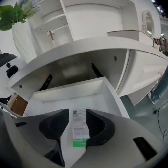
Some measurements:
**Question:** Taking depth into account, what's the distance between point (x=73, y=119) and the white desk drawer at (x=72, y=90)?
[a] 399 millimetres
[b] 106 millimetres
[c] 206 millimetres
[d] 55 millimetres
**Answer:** [b] 106 millimetres

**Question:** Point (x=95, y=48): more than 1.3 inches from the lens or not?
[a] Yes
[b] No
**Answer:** [a] Yes

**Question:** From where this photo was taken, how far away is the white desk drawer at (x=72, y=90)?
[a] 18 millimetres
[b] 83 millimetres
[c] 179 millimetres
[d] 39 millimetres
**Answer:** [c] 179 millimetres

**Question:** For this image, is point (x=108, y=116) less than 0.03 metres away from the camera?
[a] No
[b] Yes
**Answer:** [a] No

